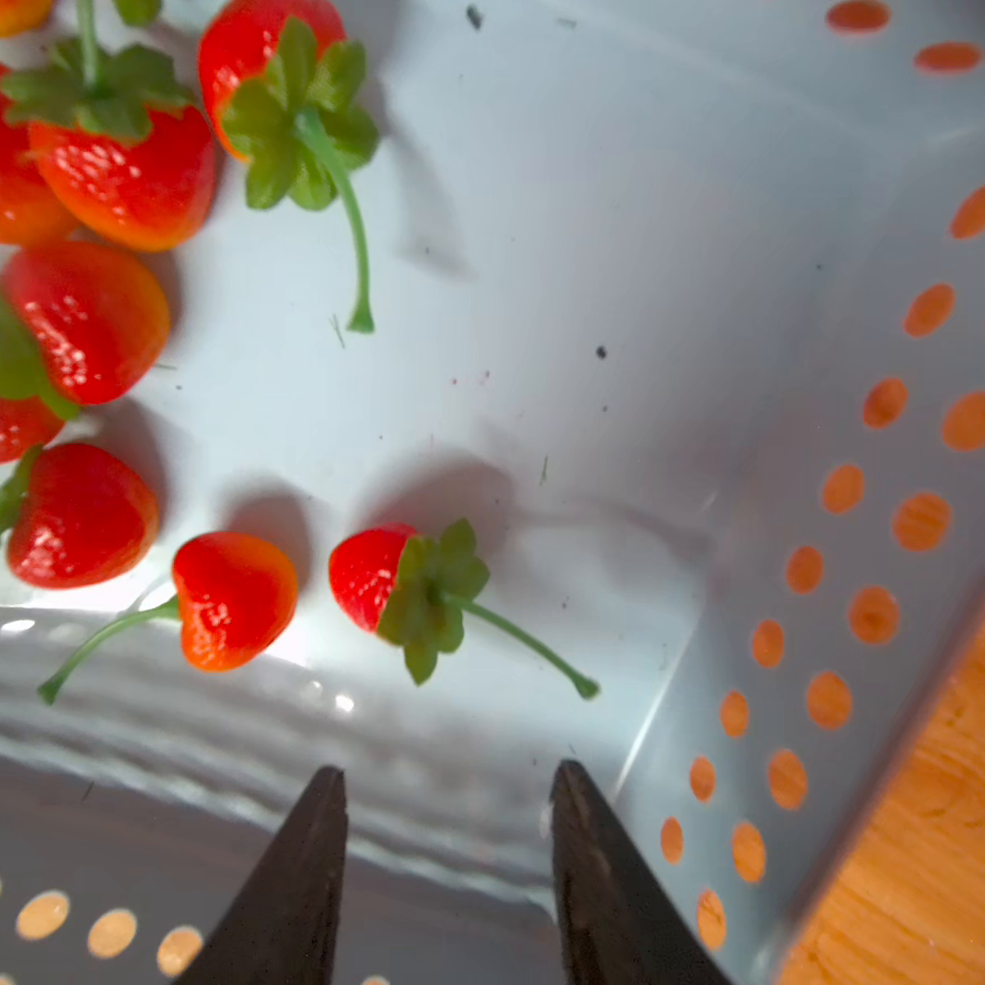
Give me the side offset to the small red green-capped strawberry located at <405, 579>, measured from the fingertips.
1.0 centimeters left, more or less.
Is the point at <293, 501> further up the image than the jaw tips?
Yes.
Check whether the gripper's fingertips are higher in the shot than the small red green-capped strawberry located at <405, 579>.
No.
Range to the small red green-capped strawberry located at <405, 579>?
Roughly 10.2 centimeters from the viewpoint.
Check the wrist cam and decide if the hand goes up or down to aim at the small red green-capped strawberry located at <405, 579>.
Shift up, then it points at the small red green-capped strawberry located at <405, 579>.
